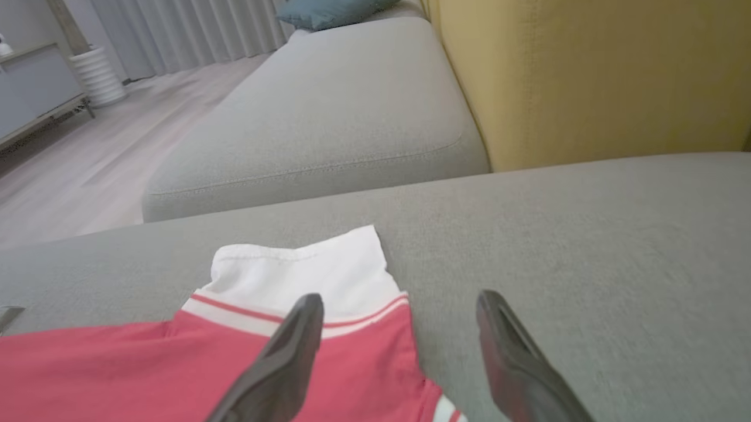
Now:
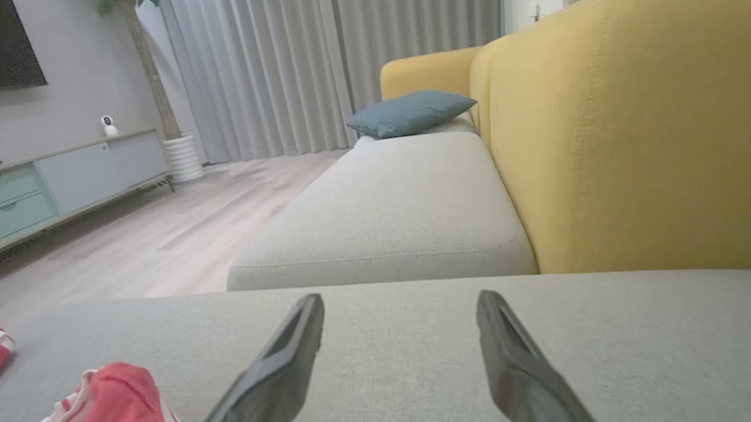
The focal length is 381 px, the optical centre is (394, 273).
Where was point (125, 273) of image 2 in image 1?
[49, 215]
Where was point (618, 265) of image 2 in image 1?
[576, 157]
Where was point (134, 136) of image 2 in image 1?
[32, 54]
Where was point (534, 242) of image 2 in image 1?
[485, 137]
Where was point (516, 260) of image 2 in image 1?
[465, 160]
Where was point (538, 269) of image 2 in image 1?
[490, 167]
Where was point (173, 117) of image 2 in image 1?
[75, 27]
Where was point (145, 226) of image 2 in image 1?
[66, 160]
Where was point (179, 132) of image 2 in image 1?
[86, 44]
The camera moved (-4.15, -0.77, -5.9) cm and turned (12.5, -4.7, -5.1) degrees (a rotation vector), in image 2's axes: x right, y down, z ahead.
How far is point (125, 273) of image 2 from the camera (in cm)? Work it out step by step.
Match in image 1: (49, 215)
Lens distortion: too large to triangulate
Depth by eye ~ 164.6 cm
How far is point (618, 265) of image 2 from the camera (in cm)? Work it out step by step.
Match in image 1: (576, 157)
Lens distortion: small
With the camera's turn undone = (576, 157) rotated by (-12.5, 4.7, 5.1) degrees = (614, 258)
Parallax in y = 258 - 265 = -7 px, too small to triangulate
Depth by eye ~ 53.0 cm
